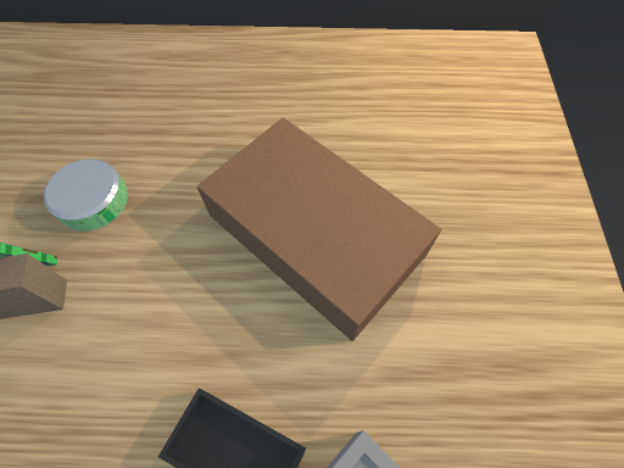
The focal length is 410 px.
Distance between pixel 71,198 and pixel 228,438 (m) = 0.315
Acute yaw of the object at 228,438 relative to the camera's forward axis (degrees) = 63
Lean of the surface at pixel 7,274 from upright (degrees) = 90
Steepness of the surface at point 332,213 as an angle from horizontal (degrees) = 0
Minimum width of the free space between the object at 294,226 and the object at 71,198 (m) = 0.104
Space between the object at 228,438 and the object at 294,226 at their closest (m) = 0.108
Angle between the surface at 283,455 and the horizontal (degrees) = 0
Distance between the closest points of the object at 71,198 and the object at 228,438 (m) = 0.231
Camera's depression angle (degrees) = 62
